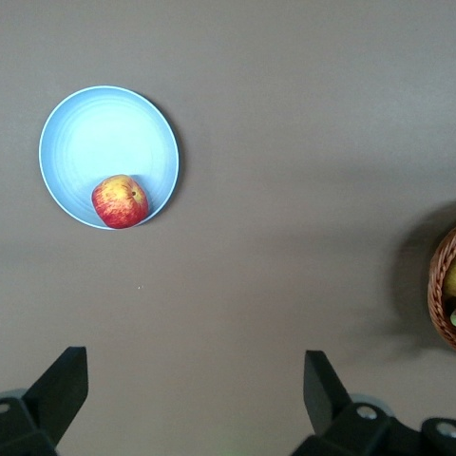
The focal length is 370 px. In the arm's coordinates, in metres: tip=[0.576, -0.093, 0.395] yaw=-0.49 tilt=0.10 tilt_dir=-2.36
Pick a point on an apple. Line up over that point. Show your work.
Apple: pixel (120, 201)
Spot straight below the gripper: (220, 223)
Offset right in the picture ≈ -0.129 m
Offset up in the picture ≈ 0.044 m
Picture right, in the arm's axes = (cos(yaw), sin(yaw)) = (cos(-0.49), sin(-0.49)) = (0.882, -0.471)
Picture up, in the arm's axes = (-sin(yaw), cos(yaw)) = (0.471, 0.882)
Move = offset right × picture right + offset up × picture up = -0.129 × (0.882, -0.471) + 0.044 × (0.471, 0.882) = (-0.093, 0.100) m
Target = tip + move = (0.576, -0.093) + (-0.093, 0.100) = (0.483, 0.007) m
Length of the move = √((-0.093)² + 0.100²) = 0.137 m
Lined up to begin with (within 0.02 m)? 0.137 ≥ 0.02, so no
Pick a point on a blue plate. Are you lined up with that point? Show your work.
Blue plate: pixel (104, 132)
Spot straight below the gripper: (220, 223)
Offset right in the picture ≈ -0.165 m
Offset up in the picture ≈ 0.137 m
Picture right, in the arm's axes = (cos(yaw), sin(yaw)) = (cos(-0.49), sin(-0.49)) = (0.882, -0.471)
Picture up, in the arm's axes = (-sin(yaw), cos(yaw)) = (0.471, 0.882)
Move = offset right × picture right + offset up × picture up = -0.165 × (0.882, -0.471) + 0.137 × (0.471, 0.882) = (-0.081, 0.199) m
Target = tip + move = (0.576, -0.093) + (-0.081, 0.199) = (0.495, 0.106) m
Length of the move = √((-0.081)² + 0.199²) = 0.215 m
Lined up (within 0.02 m)? 0.215 ≥ 0.02, so no
